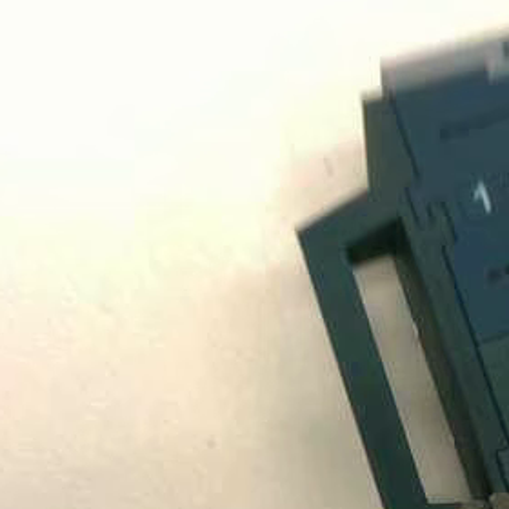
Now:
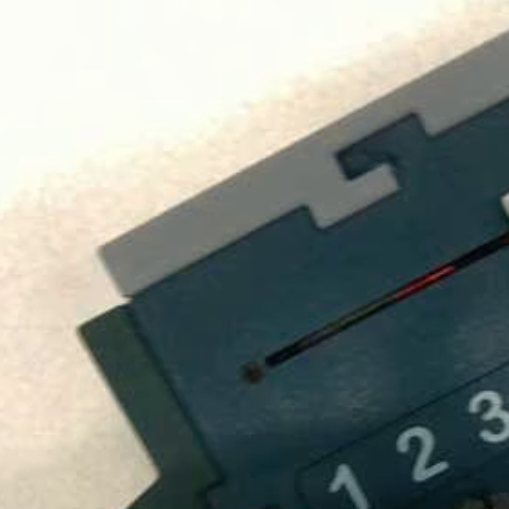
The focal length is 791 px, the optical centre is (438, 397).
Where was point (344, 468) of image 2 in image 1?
[482, 187]
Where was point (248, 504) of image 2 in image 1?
[429, 198]
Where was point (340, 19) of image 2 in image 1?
hidden
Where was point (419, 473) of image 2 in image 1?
out of view
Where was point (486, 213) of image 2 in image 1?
out of view
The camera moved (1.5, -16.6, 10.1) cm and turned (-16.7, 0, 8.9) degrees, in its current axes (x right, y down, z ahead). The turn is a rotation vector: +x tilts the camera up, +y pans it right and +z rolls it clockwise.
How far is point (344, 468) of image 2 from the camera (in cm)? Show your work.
In image 1: (482, 187)
Lens distortion: small
Without the rotation = (482, 187) rotated by (16.7, 0, -8.9) degrees = (431, -93)
Parallax in y = -93 − 468 = -561 px
Pixels from centre = -93 − 397 = -490 px
Depth = (focal length × move down − pixels from centre × move ahead) / parallax = (791 × (-16.6) − (-490) × 10.1) / (-561) = (-13130.6 − (-4949)) / (-561) = -8181.6 / (-561) = 14.6 cm
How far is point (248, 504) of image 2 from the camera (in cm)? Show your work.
In image 1: (429, 198)
Lens distortion: small
Without the rotation = (429, 198) rotated by (16.7, 0, -8.9) degrees = (374, -69)
Parallax in y = -69 − 504 = -573 px
Pixels from centre = -69 − 397 = -466 px
Depth = (focal length × move down − pixels from centre × move ahead) / parallax = (791 × (-16.6) − (-466) × 10.1) / (-573) = (-13130.6 − (-4706.6)) / (-573) = -8424 / (-573) = 14.7 cm
